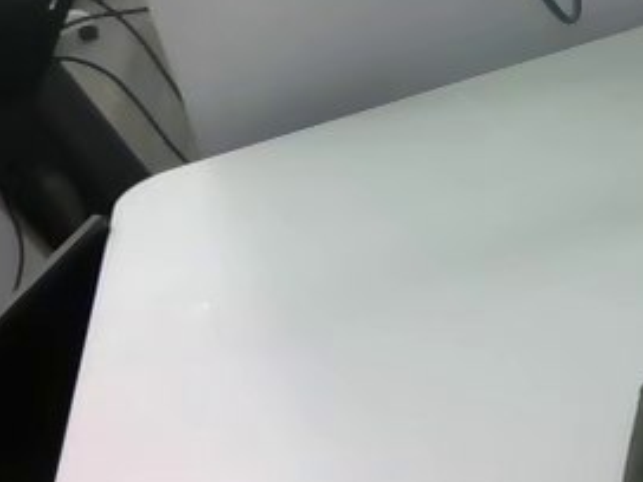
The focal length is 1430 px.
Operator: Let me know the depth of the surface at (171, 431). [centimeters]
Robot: 55.3 centimeters
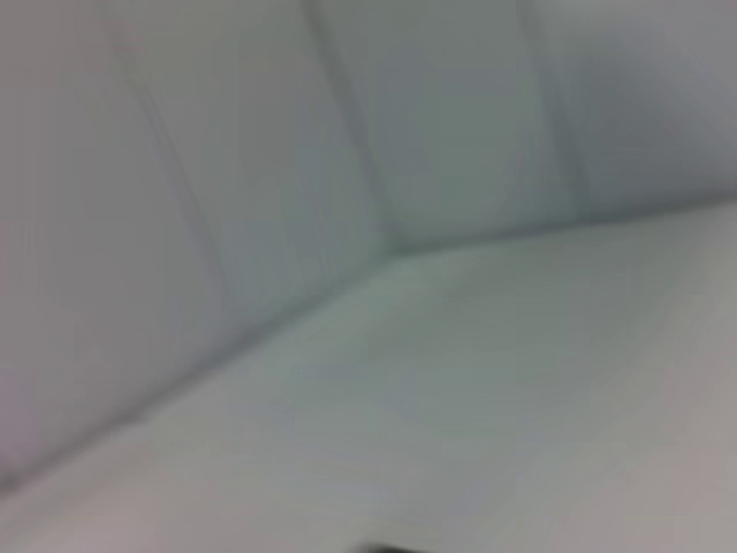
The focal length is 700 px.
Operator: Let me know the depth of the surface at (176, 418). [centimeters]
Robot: 81.9 centimeters
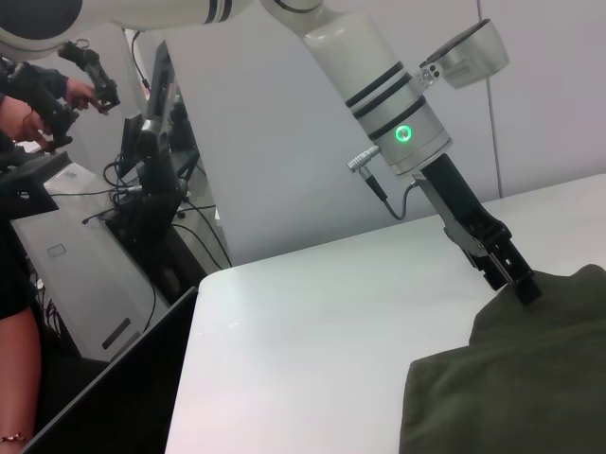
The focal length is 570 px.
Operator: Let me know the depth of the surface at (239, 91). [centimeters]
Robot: 73.2 centimeters
